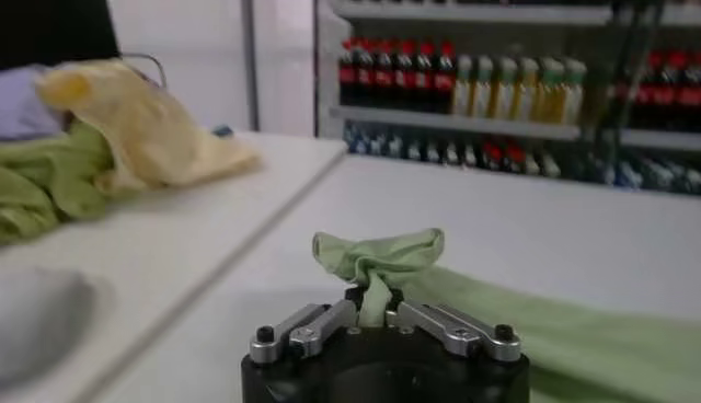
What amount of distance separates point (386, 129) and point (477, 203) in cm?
117.3

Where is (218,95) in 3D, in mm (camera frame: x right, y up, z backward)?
(-825, 665, -2178)

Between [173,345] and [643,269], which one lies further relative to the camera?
[643,269]

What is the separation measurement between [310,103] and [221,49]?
0.586 meters

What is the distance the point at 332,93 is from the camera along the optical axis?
139.5 cm

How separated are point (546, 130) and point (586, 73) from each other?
0.217 m

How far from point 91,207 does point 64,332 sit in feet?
0.664

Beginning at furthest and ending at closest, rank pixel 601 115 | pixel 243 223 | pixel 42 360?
pixel 601 115, pixel 243 223, pixel 42 360

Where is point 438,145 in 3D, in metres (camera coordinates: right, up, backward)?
(0.354, 0.252, -1.507)

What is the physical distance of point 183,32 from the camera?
6.784ft

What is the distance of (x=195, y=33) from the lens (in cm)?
205.4

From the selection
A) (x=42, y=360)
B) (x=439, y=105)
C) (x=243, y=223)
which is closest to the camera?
(x=42, y=360)

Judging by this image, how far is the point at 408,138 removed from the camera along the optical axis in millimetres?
1526

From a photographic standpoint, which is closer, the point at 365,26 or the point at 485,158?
the point at 485,158

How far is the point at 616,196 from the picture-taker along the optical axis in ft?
1.636

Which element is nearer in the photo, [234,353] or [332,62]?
[234,353]

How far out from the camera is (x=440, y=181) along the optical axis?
526mm

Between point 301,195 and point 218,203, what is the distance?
10.3 cm

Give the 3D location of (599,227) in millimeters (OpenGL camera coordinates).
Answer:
(288, -26, -418)

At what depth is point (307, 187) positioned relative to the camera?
0.494 m

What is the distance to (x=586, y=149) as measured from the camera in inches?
46.05

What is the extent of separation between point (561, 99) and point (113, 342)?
1373 millimetres

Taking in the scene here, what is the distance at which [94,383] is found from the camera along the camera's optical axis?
21.3 centimetres
